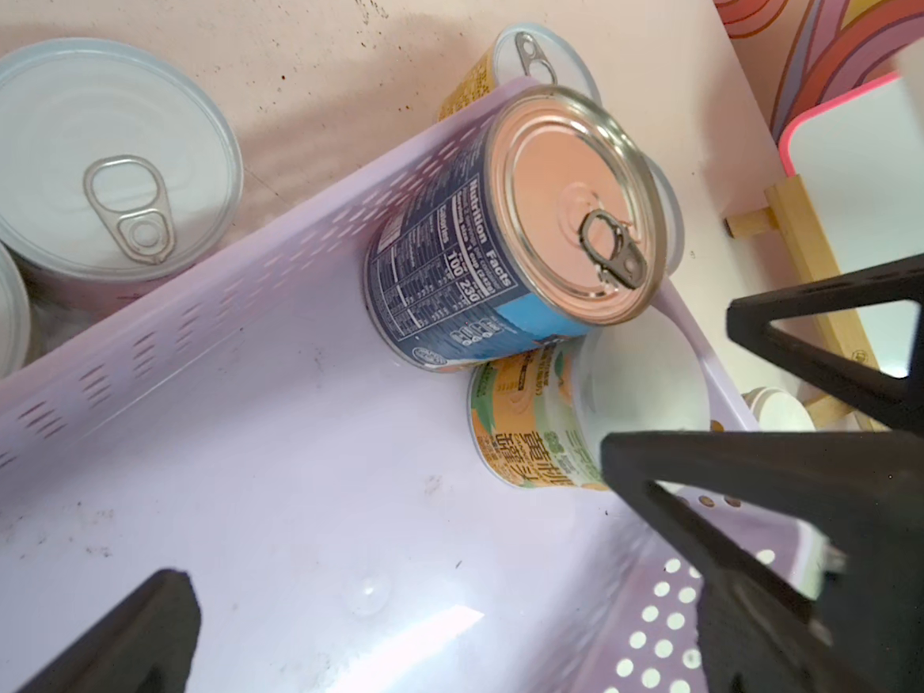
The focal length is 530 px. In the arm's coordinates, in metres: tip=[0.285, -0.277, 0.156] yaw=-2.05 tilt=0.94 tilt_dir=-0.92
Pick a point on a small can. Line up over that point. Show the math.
Small can: pixel (519, 255)
Spot straight below the gripper: (263, 551)
Gap right in the image ≈ 0.047 m
Gap up in the image ≈ 0.086 m
Image right, in the arm's axes = (cos(yaw), sin(yaw)) = (cos(-2.05), sin(-2.05)) = (-0.461, -0.887)
Image up, in the arm's axes = (-sin(yaw), cos(yaw)) = (0.887, -0.461)
Move = gap right × image right + gap up × image up = 0.047 × (-0.461, -0.887) + 0.086 × (0.887, -0.461) = (0.055, -0.081) m
New position = tip + move = (0.285, -0.277) + (0.055, -0.081) = (0.340, -0.358) m
Distance to move = √(0.055² + (-0.081)²) = 0.098 m
Lined up already (within 0.02 m)? 0.098 ≥ 0.02, so no
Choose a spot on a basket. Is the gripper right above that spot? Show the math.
Basket: pixel (423, 604)
Spot straight below the gripper: (263, 551)
Gap right in the image ≈ 0.074 m
Gap up in the image ≈ -0.023 m
Image right, in the arm's axes = (cos(yaw), sin(yaw)) = (cos(-2.05), sin(-2.05)) = (-0.461, -0.887)
Image up, in the arm's axes = (-sin(yaw), cos(yaw)) = (0.887, -0.461)
Move = gap right × image right + gap up × image up = 0.074 × (-0.461, -0.887) + (-0.023) × (0.887, -0.461) = (-0.055, -0.055) m
New position = tip + move = (0.285, -0.277) + (-0.055, -0.055) = (0.230, -0.332) m
Distance to move = √((-0.055)² + (-0.055)²) = 0.078 m
Lined up (within 0.02 m)? 0.078 ≥ 0.02, so no
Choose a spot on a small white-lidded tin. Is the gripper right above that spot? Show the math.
Small white-lidded tin: pixel (96, 159)
Spot straight below the gripper: (263, 551)
Gap right in the image ≈ -0.075 m
Gap up in the image ≈ 0.108 m
Image right, in the arm's axes = (cos(yaw), sin(yaw)) = (cos(-2.05), sin(-2.05)) = (-0.461, -0.887)
Image up, in the arm's axes = (-sin(yaw), cos(yaw)) = (0.887, -0.461)
Move = gap right × image right + gap up × image up = -0.075 × (-0.461, -0.887) + 0.108 × (0.887, -0.461) = (0.130, 0.017) m
New position = tip + move = (0.285, -0.277) + (0.130, 0.017) = (0.415, -0.260) m
Distance to move = √(0.130² + 0.017²) = 0.131 m
Lined up (within 0.02 m)? 0.131 ≥ 0.02, so no
